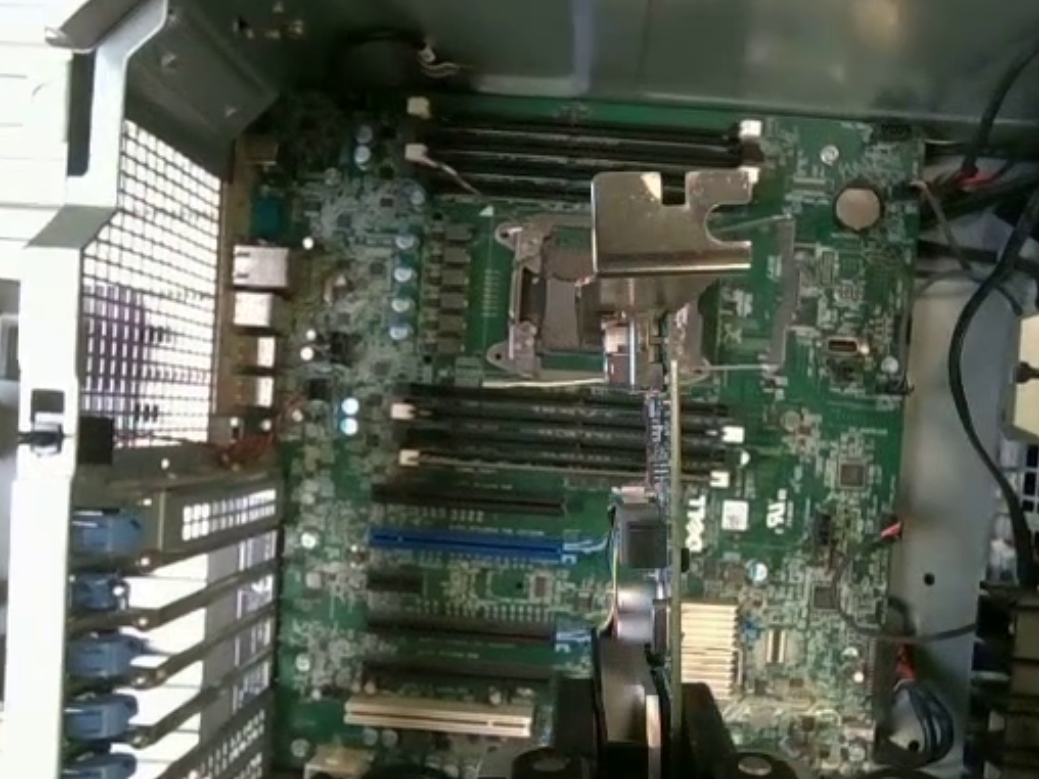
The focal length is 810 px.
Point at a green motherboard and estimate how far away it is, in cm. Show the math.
Position in the image: (455, 479)
Opposite edges: (279, 425), (898, 462)
Apparent size = sqrt((898 - 279)^2 + (462 - 425)^2) = 620 px
Physical size ≈ 28.7 cm
Distance = focal length * physical size / apparent size = 810 * 28.7 / 620 = 37.5 cm
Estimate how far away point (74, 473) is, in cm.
22.8
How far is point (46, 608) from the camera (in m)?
0.228
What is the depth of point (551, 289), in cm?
36.7
